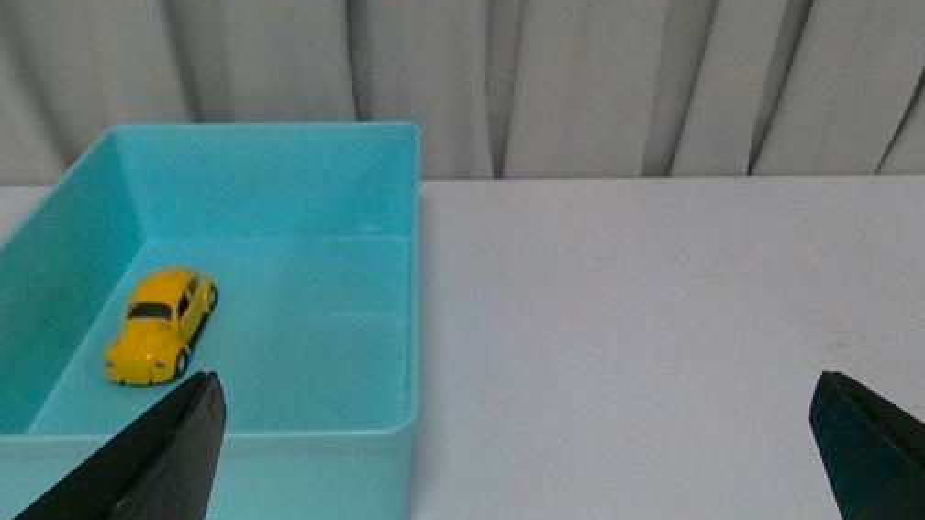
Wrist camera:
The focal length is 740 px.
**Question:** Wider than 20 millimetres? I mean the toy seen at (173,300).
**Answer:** yep

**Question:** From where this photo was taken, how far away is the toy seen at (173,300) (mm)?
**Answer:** 456 millimetres, roughly.

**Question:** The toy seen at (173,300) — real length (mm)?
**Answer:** Somewhere around 81 millimetres.

